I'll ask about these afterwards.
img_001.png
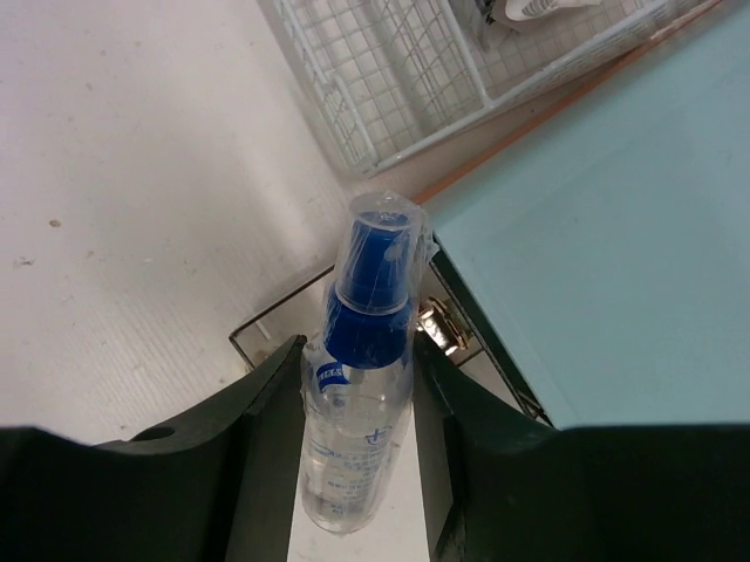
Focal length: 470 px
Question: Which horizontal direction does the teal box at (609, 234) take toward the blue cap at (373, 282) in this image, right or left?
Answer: left

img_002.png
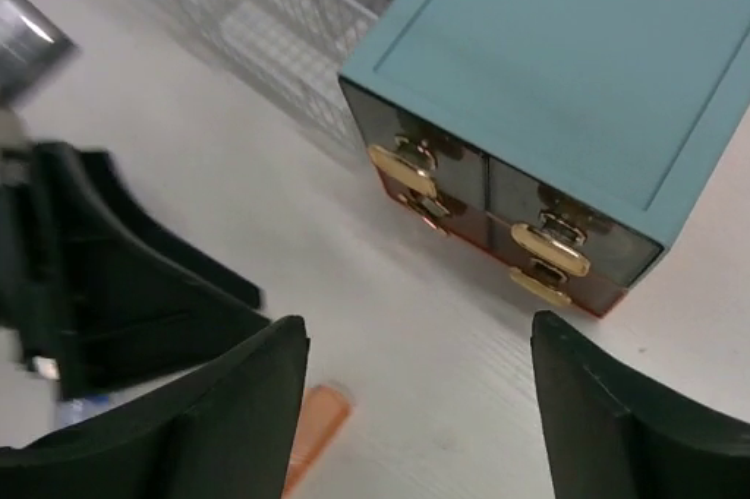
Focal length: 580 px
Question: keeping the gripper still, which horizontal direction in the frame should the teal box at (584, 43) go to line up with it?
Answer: left

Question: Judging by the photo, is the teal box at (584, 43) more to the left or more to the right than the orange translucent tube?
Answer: right

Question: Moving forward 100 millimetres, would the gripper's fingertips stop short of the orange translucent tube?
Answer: no

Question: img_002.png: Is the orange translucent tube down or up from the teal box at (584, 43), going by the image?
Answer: down

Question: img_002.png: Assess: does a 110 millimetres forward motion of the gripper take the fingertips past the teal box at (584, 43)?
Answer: no

